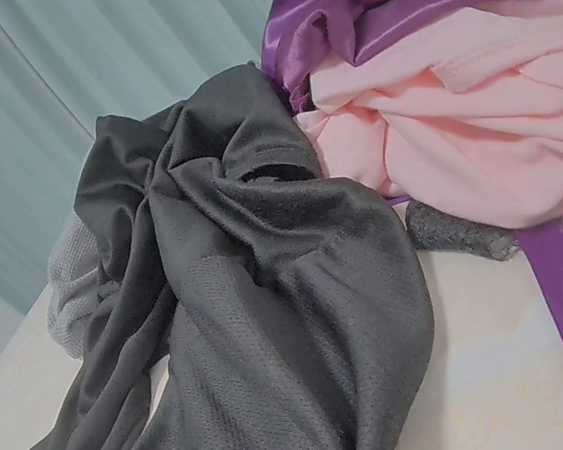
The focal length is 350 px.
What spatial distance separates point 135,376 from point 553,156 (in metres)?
0.214

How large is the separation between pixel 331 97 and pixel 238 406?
0.446 feet

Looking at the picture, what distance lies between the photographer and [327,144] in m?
0.173

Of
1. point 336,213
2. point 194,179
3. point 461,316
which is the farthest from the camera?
point 194,179

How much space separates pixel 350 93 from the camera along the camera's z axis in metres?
0.150

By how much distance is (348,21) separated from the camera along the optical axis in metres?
0.137

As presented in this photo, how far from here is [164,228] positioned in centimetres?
18.7

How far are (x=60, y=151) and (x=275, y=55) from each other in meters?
1.750

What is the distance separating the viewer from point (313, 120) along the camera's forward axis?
0.176 m

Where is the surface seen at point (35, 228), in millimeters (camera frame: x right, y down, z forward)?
(-1405, -35, 1830)

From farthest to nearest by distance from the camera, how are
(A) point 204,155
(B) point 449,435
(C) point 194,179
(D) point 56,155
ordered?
1. (D) point 56,155
2. (A) point 204,155
3. (C) point 194,179
4. (B) point 449,435

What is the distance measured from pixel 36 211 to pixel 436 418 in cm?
219.1

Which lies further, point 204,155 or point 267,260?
point 204,155

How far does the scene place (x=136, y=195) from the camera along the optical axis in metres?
0.236

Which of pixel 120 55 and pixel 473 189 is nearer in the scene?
pixel 473 189

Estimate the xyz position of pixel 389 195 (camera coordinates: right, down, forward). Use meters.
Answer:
(0.051, -0.015, 0.162)

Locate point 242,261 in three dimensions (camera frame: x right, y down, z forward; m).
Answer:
(-0.017, 0.015, 0.150)

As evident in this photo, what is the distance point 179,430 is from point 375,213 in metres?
0.114

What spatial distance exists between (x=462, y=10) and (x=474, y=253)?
0.317 ft

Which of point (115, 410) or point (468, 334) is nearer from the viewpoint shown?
point (468, 334)

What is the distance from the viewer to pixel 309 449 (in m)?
0.084

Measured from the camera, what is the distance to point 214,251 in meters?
0.153

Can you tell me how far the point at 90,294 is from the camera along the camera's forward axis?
0.872 ft
